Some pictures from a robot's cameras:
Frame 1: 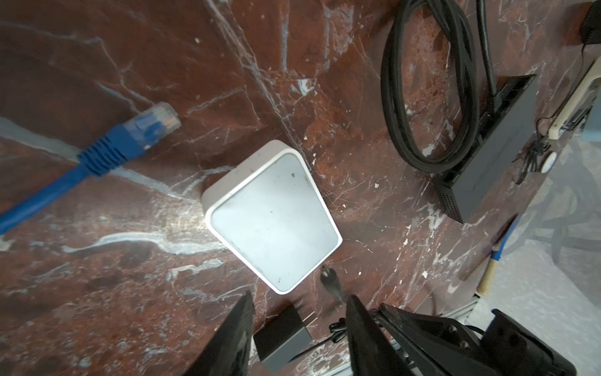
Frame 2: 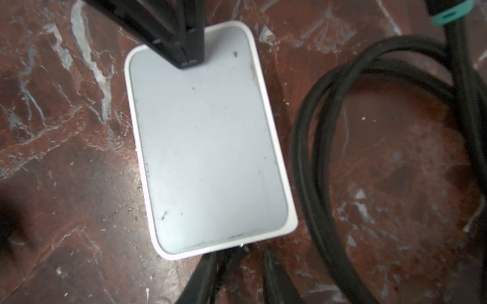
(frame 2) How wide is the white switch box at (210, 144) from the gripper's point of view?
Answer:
Width-wise, the white switch box at (210, 144) comes in at 7.0 centimeters.
